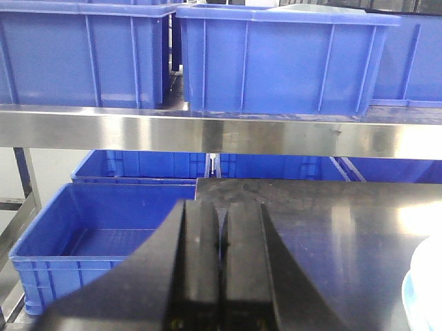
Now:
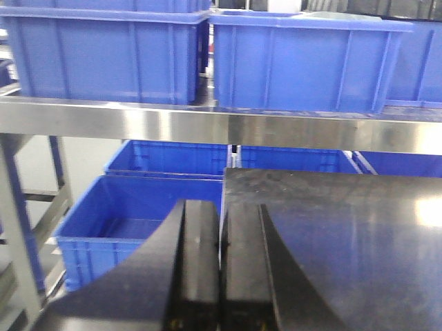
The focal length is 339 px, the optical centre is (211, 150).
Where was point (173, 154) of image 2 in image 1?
[148, 156]
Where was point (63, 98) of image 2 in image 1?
[10, 103]
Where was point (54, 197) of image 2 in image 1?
[20, 205]
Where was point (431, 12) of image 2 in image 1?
[417, 4]
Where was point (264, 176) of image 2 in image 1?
[241, 188]
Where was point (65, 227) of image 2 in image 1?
[23, 245]
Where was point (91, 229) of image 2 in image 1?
[57, 243]
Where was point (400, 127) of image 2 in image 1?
[387, 131]
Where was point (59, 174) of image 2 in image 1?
[25, 180]
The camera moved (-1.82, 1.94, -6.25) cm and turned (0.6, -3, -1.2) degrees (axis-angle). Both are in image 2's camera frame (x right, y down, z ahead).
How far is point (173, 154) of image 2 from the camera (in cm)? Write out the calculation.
In image 1: (148, 156)
Lens distortion: small
Corrected for the turn = (148, 156) rotated by (-0.6, 3, 1.2) degrees = (166, 158)
Disparity in x = 166 - 173 = -7 px, too small to triangulate
Depth ≈ 143.0 cm
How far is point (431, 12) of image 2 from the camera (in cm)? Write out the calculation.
In image 1: (417, 4)
Lens distortion: small
Corrected for the turn = (417, 4) rotated by (-0.6, 3, 1.2) degrees = (444, 8)
Disparity in x = 444 - 431 = 13 px
Pixels from centre = 444 - 211 = 233 px
Depth = (focal length · move right - pixels from centre · move ahead) / disparity = (339 · (-1.82) - 233 · (-6.25)) / 13 = (-616.98 - (-1456.25)) / 13 = 839.27 / 13 = 64.6 cm
